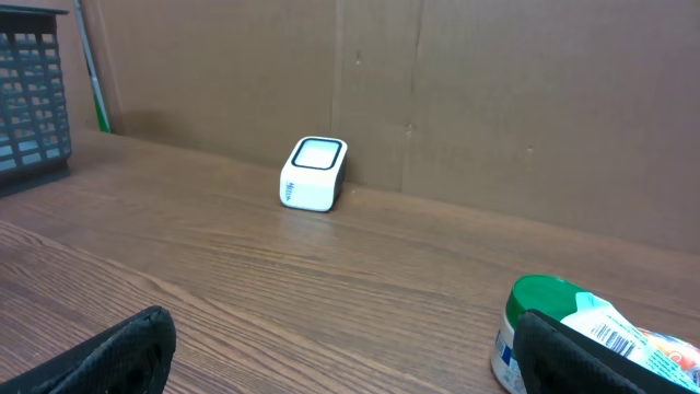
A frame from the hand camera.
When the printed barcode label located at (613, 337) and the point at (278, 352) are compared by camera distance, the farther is the point at (278, 352).
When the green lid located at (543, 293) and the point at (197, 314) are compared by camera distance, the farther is the point at (197, 314).
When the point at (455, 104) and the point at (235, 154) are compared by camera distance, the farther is the point at (235, 154).
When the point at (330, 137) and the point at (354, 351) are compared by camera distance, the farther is the point at (330, 137).
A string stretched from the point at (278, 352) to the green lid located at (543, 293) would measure 22.8 cm.
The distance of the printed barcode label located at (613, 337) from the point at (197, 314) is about 34.4 cm.
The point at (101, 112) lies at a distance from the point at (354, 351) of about 102.4 cm.
